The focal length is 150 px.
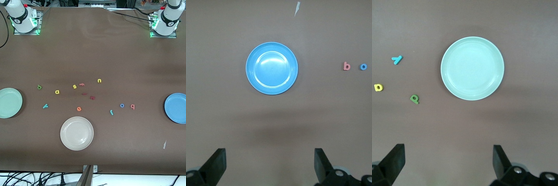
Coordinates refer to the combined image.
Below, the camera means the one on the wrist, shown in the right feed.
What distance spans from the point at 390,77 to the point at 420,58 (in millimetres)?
126

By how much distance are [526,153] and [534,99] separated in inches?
8.61

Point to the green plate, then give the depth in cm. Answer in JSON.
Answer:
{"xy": [472, 68], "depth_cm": 49.0}

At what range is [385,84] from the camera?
49.9 centimetres

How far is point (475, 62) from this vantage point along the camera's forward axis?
48.6cm

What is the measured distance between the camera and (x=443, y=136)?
1.816 ft

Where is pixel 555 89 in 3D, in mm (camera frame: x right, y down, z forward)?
(312, -14, 521)

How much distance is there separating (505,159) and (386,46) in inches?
19.37

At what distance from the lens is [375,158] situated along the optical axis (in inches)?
22.46

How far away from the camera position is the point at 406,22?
45.2 cm

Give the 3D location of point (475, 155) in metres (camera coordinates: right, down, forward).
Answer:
(0.039, 0.242, 0.578)

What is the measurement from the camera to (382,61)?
47.9 cm

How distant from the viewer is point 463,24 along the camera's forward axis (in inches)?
18.11

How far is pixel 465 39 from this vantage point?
0.451 metres

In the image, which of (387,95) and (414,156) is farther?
(414,156)

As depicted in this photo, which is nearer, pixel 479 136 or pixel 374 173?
pixel 374 173

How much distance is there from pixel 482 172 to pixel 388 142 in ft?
1.263
